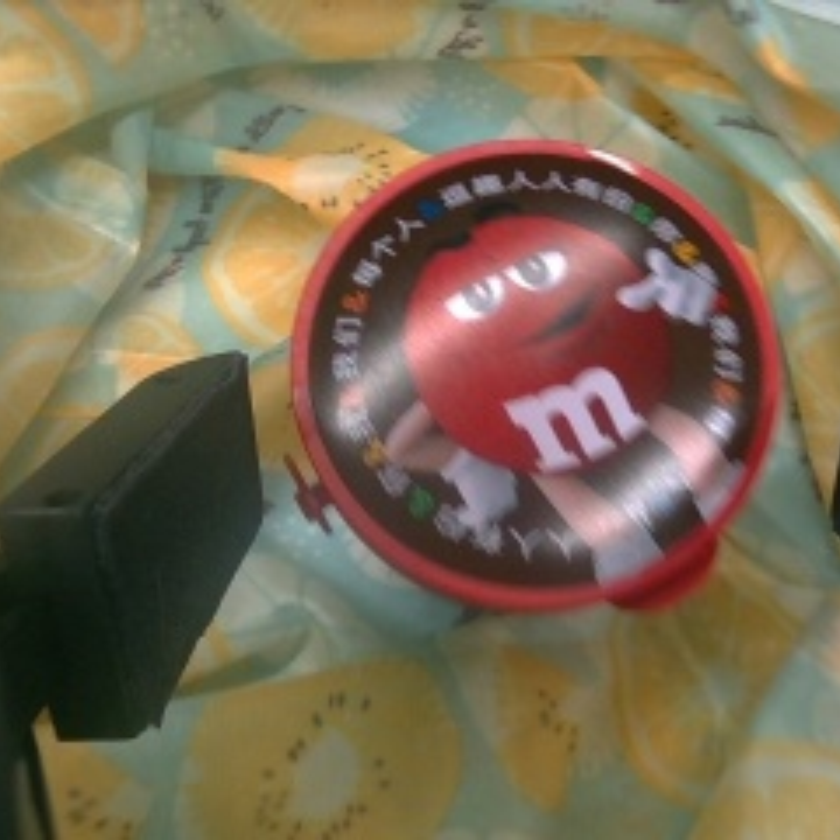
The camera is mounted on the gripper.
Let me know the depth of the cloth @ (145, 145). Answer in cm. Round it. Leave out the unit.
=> 16
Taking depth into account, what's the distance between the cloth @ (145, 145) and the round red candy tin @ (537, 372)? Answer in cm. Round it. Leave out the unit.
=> 12
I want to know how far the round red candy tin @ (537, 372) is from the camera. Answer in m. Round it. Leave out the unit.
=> 0.09
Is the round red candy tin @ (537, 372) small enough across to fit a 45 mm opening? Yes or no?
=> No
